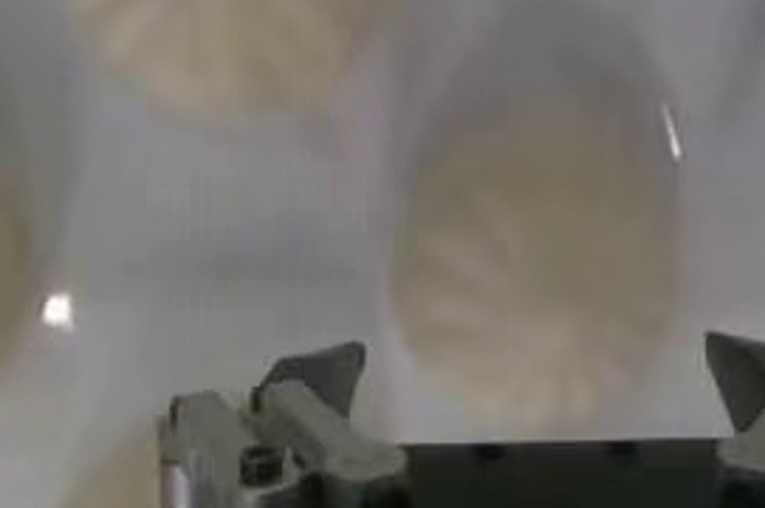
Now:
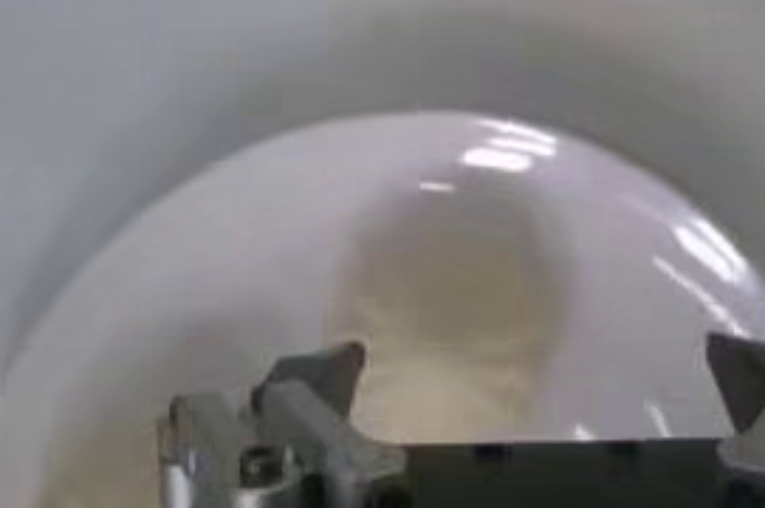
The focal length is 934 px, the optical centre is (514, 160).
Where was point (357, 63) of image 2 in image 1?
out of view
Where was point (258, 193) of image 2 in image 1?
out of view
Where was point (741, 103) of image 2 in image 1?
out of view
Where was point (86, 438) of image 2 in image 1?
out of view
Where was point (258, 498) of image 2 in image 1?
on the gripper
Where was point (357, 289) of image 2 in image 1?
out of view
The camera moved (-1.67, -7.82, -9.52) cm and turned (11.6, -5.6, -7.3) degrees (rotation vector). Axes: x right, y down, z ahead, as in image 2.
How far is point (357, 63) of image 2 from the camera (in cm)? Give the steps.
Match in image 1: out of view, so can't triangulate
Depth ≈ 36.8 cm
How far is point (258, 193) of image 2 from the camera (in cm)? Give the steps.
Match in image 1: out of view, so can't triangulate
Depth ≈ 33.5 cm
